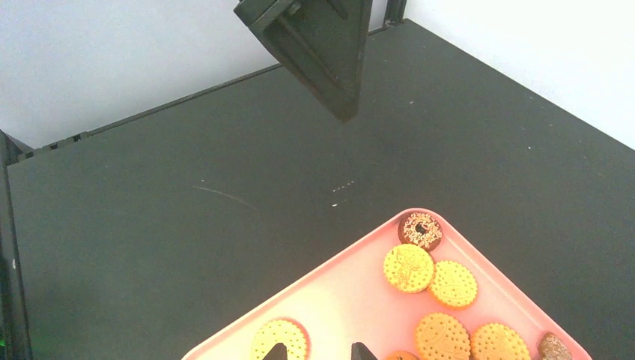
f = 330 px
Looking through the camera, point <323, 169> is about 16.0 in away.
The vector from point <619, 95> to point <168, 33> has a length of 26.0 in.
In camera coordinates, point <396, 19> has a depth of 27.4 in.
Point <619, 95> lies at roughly 17.9 in from the camera.
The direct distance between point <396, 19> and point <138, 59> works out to 20.4 in.
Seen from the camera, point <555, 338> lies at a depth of 11.0 in.
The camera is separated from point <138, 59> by 19.0 in.
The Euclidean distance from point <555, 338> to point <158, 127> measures 19.9 in.
